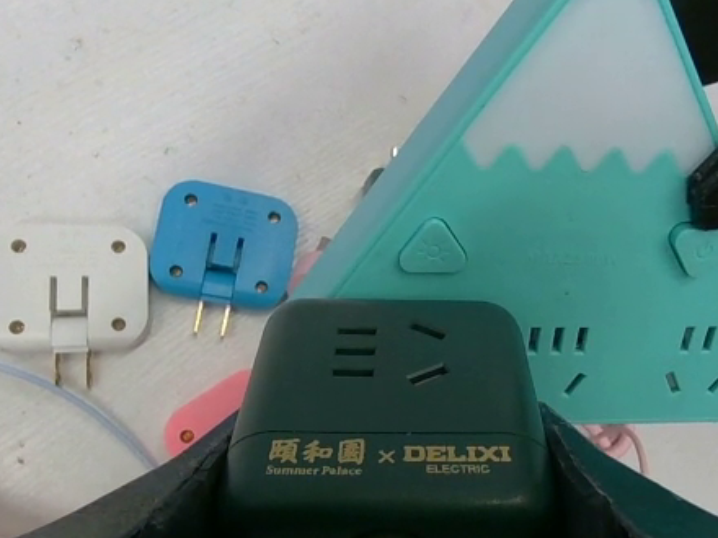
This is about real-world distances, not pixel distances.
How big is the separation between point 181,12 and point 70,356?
7.29 inches

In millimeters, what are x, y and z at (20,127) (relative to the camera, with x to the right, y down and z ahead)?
(-158, -66, 322)

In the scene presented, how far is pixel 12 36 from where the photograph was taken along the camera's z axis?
0.330 metres

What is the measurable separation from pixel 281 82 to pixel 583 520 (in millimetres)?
313

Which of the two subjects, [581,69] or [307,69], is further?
[307,69]

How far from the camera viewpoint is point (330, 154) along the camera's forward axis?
0.353 metres

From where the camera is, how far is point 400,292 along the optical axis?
0.474 ft

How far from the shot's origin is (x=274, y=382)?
0.116 meters

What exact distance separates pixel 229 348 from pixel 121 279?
0.190 ft

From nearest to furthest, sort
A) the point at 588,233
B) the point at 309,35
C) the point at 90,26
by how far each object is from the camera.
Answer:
the point at 588,233 → the point at 90,26 → the point at 309,35

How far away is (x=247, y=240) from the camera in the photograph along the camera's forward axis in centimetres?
31.7

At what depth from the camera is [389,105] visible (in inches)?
14.46

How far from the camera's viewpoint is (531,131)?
13.1 centimetres

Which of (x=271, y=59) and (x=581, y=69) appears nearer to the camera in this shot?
(x=581, y=69)

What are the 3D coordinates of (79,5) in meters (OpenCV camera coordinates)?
(-0.138, -0.131, 0.341)

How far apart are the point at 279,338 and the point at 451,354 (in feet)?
0.110

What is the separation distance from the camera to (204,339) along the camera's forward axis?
0.317 meters

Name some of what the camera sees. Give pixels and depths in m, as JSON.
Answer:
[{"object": "plug", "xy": [376, 496], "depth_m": 0.095}, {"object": "socket", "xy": [588, 219], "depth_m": 0.139}]
